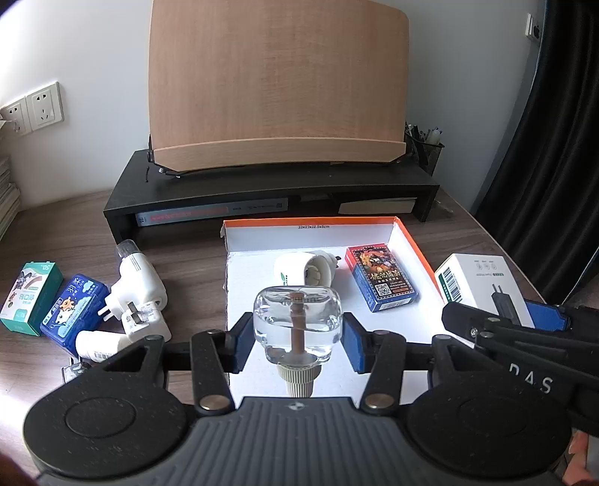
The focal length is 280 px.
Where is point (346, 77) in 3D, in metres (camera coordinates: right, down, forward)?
(0.071, -0.259, 0.343)

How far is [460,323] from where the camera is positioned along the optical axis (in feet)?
0.442

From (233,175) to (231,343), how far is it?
292mm

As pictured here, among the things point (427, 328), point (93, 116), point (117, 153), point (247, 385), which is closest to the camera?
point (247, 385)

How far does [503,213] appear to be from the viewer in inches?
27.47

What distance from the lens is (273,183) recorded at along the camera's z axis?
13.62 inches

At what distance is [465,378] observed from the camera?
0.202 ft

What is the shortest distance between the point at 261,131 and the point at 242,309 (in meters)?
0.237

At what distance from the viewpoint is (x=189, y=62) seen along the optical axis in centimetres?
28.0

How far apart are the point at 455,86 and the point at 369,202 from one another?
41.9 centimetres

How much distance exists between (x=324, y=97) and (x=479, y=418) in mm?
403

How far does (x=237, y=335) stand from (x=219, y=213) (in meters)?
0.319

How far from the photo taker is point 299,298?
135mm

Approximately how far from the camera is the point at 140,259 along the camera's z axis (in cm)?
26.4

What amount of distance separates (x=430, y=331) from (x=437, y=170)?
1.780 feet

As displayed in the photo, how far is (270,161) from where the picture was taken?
365mm

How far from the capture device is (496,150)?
66.1 centimetres

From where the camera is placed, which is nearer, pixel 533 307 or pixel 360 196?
pixel 533 307

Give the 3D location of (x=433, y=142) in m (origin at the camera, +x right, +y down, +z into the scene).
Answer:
(0.279, -0.232, 0.495)

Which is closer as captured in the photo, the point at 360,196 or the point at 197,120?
the point at 197,120

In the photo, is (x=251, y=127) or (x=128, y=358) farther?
(x=251, y=127)

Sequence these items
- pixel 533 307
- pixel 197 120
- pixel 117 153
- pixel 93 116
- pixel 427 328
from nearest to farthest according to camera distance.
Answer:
pixel 533 307, pixel 427 328, pixel 197 120, pixel 93 116, pixel 117 153

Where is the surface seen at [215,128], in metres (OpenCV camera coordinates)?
(-0.111, -0.171, 0.335)
